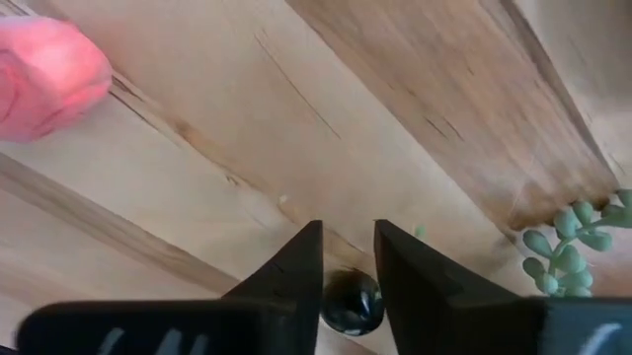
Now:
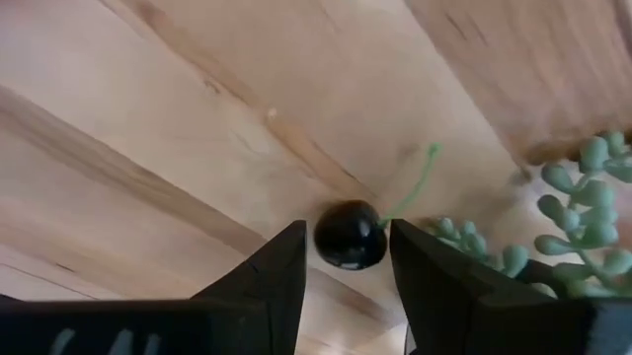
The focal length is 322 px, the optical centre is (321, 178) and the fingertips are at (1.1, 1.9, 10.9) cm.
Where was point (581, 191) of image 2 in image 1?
[558, 257]
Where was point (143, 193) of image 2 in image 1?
[171, 266]
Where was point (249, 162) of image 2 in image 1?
[263, 237]
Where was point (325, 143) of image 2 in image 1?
[329, 220]
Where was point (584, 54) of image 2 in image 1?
[547, 142]
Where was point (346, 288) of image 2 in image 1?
[351, 342]
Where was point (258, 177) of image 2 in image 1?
[270, 250]
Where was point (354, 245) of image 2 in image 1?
[358, 309]
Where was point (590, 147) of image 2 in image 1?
[563, 216]
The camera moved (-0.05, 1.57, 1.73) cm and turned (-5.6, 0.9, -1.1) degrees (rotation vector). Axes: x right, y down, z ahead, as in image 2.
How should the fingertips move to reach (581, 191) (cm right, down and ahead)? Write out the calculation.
Match in image 1: (558, 257)
Lens distortion: small
With the camera's turn undone = (558, 257) rotated by (5.6, -0.9, 1.1) degrees = (545, 228)
Disparity in y = 228 − 191 = 37 px
Pixels from centre = 228 − 178 = 50 px
Depth = (focal length × move down − pixels from centre × move ahead) / disparity = (322 × 1.57 − 50 × 1.73) / 37 = (505.54 − 86.5) / 37 = 419.04 / 37 = 11.3 cm
Right of the camera = (x − centre x) × depth / focal length = (581 − 321) × 11.3 / 322 = 9.1 cm
Down from the camera = (y − centre y) × depth / focal length = (191 − 178) × 11.3 / 322 = 0.5 cm
Offset = (right, down, depth) − fingertips = (9.1, 0.5, 11.3) − (1.1, 1.9, 10.9) = (8.0, -1.4, 0.4) cm
Between the fingers? no
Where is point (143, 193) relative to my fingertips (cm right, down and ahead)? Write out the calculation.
Match in image 1: (171, 266)
Lens distortion: small
With the camera's turn undone = (171, 266) rotated by (5.6, -0.9, 1.1) degrees = (167, 231)
Disparity in y = 231 − 193 = 38 px
Pixels from centre = 231 − 178 = 53 px
Depth = (focal length × move down − pixels from centre × move ahead) / disparity = (322 × 1.57 − 53 × 1.73) / 38 = (505.54 − 91.69) / 38 = 413.85 / 38 = 10.9 cm
Right of the camera = (x − centre x) × depth / focal length = (143 − 321) × 10.9 / 322 = -6.0 cm
Down from the camera = (y − centre y) × depth / focal length = (193 − 178) × 10.9 / 322 = 0.5 cm
Offset = (right, down, depth) − fingertips = (-6.0, 0.5, 10.9) − (1.1, 1.9, 10.9) = (-7.1, -1.4, 0.0) cm
Between the fingers? no
